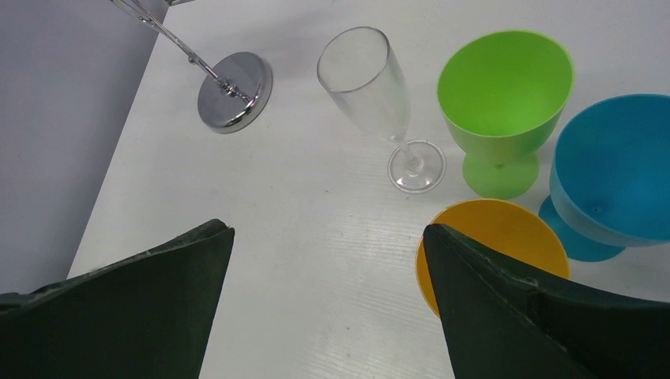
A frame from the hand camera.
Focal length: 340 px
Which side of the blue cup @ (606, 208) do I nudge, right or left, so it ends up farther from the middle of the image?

left

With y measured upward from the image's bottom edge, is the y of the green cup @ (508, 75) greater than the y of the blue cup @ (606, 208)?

yes

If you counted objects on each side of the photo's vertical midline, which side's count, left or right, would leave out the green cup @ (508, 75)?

left

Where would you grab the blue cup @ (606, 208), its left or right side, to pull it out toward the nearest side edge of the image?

right

